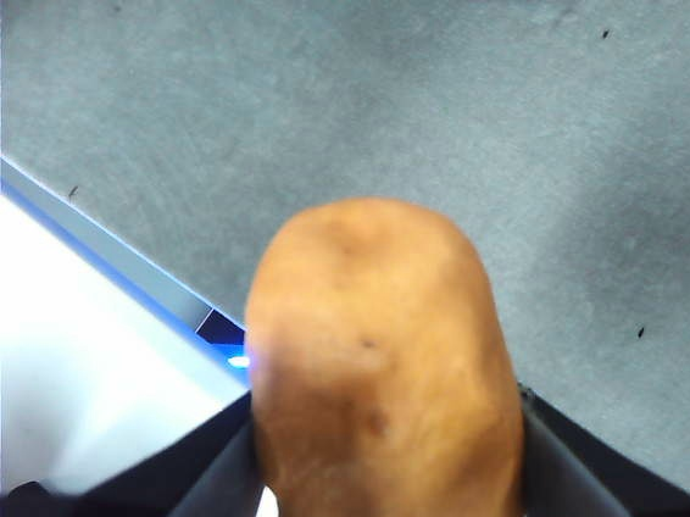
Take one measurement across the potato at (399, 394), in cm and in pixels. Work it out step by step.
Real size ~ 5.1 cm
Edges: (254, 409), (516, 382)
Size in pixels = sqrt((516 - 254)**2 + (409 - 382)**2) = 263 px
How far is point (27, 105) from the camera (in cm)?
35.0
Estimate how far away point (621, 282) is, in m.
0.302
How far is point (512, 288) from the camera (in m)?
0.310
